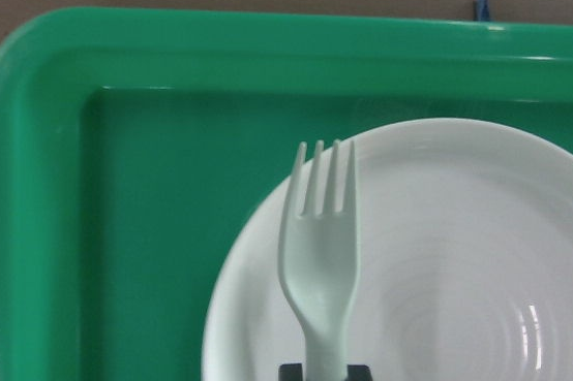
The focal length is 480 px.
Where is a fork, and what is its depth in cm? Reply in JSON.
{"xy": [319, 268], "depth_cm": 14.7}
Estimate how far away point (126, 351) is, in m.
0.19
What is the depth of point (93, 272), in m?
0.19
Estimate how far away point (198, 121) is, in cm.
19.8
